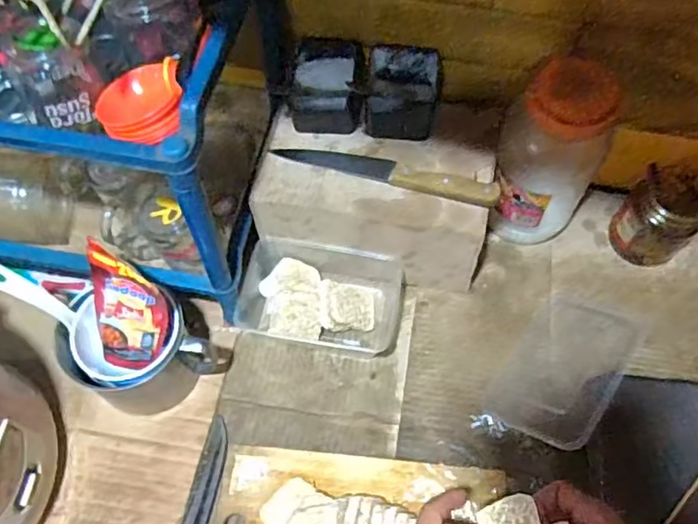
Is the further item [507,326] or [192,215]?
[507,326]

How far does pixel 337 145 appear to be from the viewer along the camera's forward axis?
2.202 feet

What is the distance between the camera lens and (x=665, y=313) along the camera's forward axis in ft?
2.332

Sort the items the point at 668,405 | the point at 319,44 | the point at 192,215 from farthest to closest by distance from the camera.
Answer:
1. the point at 319,44
2. the point at 668,405
3. the point at 192,215

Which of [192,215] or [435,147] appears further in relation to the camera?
[435,147]

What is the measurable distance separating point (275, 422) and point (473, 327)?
25.3 cm

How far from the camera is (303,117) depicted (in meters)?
0.671

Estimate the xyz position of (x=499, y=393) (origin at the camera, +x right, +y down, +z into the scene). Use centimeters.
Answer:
(17.3, 15.1, 66.0)

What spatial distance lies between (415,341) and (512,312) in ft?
0.406

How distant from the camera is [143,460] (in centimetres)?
61.3

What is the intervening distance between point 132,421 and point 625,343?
566 mm

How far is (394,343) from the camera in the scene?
692mm

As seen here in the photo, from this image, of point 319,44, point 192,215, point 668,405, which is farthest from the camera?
point 319,44

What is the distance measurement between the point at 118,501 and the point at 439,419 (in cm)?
34.6

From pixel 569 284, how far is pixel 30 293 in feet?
1.955

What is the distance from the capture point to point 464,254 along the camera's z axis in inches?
24.89

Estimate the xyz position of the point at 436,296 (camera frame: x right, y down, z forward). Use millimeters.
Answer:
(108, 43, 715)

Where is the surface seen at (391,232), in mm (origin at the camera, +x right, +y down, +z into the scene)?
(46, -31, 630)

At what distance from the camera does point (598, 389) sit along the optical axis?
1.989ft

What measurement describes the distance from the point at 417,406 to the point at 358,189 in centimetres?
25.2

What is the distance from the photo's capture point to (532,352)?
679 mm

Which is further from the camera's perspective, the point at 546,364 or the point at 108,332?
the point at 546,364

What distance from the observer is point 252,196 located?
634 mm
